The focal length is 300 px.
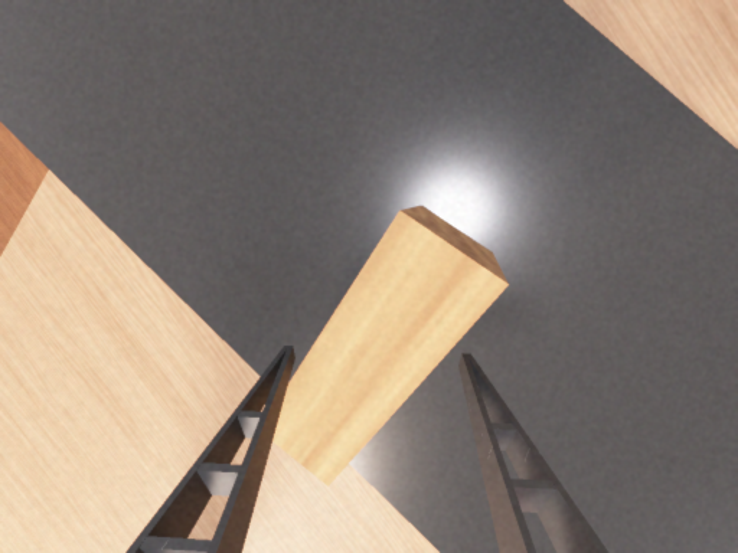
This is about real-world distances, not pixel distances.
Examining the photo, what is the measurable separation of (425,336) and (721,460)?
0.142 metres

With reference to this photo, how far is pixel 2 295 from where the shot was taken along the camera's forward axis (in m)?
0.249

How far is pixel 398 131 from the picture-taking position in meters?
0.128

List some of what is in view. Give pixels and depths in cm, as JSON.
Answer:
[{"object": "block", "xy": [385, 339], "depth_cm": 9.8}]

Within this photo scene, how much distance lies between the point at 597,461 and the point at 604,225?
10.8cm

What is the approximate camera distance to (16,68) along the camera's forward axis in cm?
18.1

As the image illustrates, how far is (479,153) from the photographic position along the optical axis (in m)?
0.121

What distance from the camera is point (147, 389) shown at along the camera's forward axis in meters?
0.224

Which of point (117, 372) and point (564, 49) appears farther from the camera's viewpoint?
point (117, 372)

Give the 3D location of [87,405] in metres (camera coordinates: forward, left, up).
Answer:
(0.253, 0.236, -0.108)

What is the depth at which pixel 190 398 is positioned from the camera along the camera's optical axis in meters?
0.212

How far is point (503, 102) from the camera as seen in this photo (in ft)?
0.377

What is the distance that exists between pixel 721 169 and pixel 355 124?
132 millimetres

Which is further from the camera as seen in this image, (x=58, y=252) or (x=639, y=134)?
(x=58, y=252)

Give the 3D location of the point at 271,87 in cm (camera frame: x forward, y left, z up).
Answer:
(13.9, 4.5, 8.7)

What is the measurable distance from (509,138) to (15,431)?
49.7 centimetres

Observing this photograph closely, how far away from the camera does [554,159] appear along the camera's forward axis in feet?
0.376

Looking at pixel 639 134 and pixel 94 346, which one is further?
pixel 94 346
